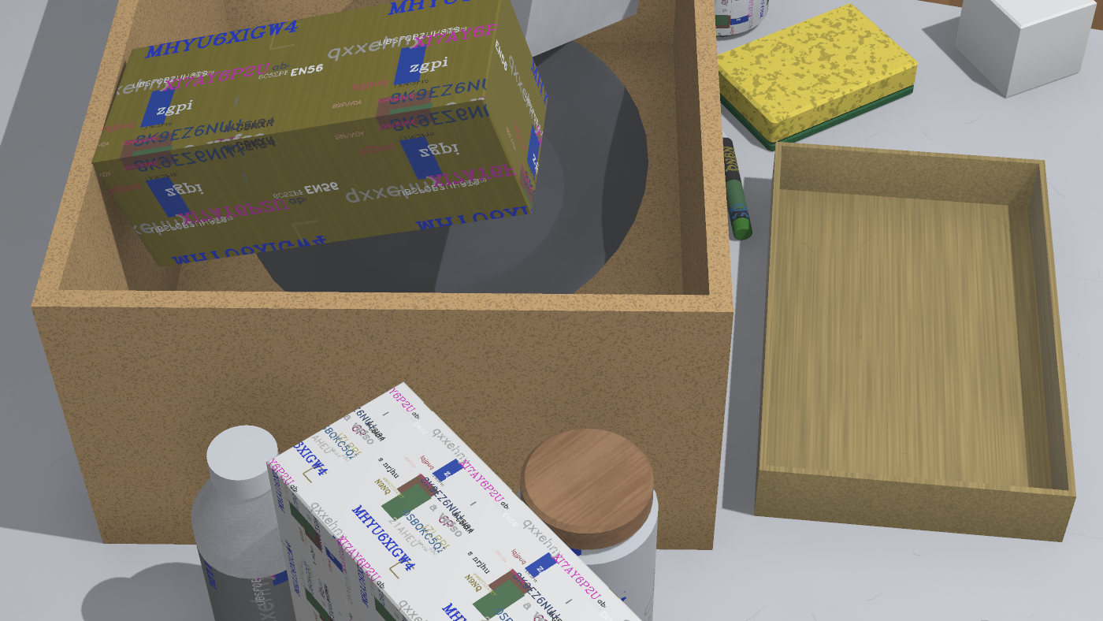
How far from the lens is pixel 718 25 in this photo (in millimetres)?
1185

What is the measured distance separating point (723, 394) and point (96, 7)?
0.58m

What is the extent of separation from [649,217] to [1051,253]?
224 millimetres

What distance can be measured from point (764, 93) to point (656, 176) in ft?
0.28

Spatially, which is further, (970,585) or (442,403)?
(970,585)

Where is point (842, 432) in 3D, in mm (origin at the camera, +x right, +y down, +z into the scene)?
(150, 63, 972)

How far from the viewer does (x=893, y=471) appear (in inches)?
37.55

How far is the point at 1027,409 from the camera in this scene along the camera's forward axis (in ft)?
3.22

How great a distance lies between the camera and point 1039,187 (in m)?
1.05

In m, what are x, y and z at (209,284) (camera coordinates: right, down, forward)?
(-0.190, -0.014, 1.049)

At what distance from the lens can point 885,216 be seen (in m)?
1.08

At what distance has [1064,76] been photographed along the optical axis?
116.6 centimetres

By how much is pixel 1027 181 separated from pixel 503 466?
0.38m

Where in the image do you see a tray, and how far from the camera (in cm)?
[913, 345], 101.2 cm

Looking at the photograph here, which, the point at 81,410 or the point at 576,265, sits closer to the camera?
the point at 81,410

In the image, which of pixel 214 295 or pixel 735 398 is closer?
pixel 214 295

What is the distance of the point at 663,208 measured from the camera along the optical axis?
3.567 ft

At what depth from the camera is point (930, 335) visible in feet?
3.34

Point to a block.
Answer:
(1024, 39)
